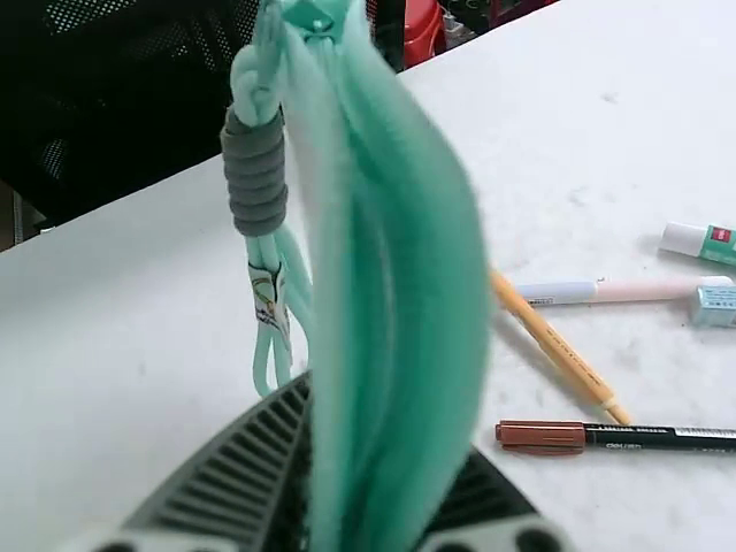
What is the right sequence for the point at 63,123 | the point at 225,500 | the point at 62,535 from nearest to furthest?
the point at 225,500, the point at 62,535, the point at 63,123

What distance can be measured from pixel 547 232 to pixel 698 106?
17.6cm

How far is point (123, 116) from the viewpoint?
1.558 ft

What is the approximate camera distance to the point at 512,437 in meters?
0.25

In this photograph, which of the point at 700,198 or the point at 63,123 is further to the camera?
the point at 63,123

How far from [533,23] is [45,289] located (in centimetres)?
49.2

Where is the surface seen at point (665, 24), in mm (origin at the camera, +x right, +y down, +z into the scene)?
(271, -230, 473)

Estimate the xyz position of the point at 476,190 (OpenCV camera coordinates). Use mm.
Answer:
(78, -62, 373)

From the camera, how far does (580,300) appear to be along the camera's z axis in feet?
0.97

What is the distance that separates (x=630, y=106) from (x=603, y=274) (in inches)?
6.90

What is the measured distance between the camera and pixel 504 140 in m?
0.41

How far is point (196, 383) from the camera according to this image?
0.31 meters

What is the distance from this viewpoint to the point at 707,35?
0.45 m

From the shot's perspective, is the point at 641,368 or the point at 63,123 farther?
the point at 63,123

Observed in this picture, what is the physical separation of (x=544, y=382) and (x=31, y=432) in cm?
29.4

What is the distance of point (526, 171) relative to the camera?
1.244 ft

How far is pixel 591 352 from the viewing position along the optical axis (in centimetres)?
27.8

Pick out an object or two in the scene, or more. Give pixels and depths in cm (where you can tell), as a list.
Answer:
- green pouch (391, 289)
- table (116, 346): 33.6 cm
